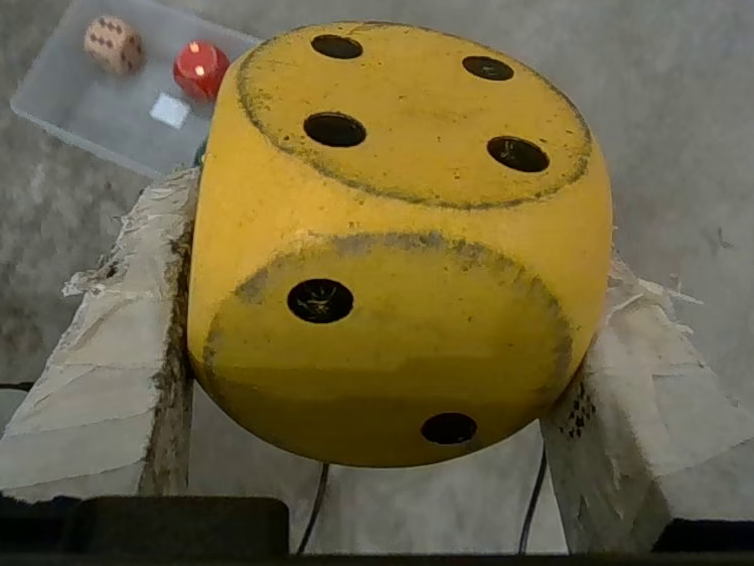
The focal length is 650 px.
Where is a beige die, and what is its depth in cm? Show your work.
Location: (113, 41)
Edge pixels: (91, 23), (139, 65)
Apparent size = sqrt((139 - 91)**2 + (65 - 23)**2) = 64 px
Real size ~ 7.2 cm
Depth = focal length * real size / apparent size = 650 * 7.2 / 64 = 73.1 cm
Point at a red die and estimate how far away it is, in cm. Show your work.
Location: (202, 61)
Edge pixels: (188, 95), (209, 44)
Apparent size = sqrt((209 - 188)**2 + (95 - 44)**2) = 55 px
Real size ~ 6.2 cm
Depth = focal length * real size / apparent size = 650 * 6.2 / 55 = 73.3 cm
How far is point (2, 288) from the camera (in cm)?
72.6
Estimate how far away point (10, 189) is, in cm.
75.8
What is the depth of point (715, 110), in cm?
71.3
